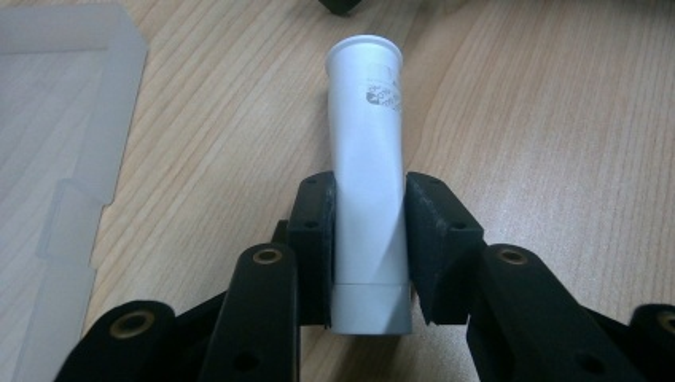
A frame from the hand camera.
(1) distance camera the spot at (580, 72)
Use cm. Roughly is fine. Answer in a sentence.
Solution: From the viewpoint of this photo, the spot at (580, 72) is 13 centimeters away.
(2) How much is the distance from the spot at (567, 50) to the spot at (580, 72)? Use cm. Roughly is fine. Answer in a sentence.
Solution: The segment joining the spot at (567, 50) and the spot at (580, 72) has a length of 1 centimeter.
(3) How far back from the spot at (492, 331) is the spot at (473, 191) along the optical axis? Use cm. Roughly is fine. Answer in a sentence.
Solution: Along the optical axis, the spot at (473, 191) is offset behind the spot at (492, 331) by 5 centimeters.
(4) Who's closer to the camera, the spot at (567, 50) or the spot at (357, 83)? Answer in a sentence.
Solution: Checking the spot at (567, 50) against the spot at (357, 83), the one with less depth is the spot at (357, 83).
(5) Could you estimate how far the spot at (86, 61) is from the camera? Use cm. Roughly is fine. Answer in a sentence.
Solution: From the lens, the spot at (86, 61) is about 14 centimeters away.
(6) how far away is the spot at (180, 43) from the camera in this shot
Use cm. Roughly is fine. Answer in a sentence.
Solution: The spot at (180, 43) has a depth from the camera of 15 centimeters.
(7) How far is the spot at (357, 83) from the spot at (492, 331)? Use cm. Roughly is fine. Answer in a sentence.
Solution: From the spot at (357, 83) to the spot at (492, 331) it is 6 centimeters.
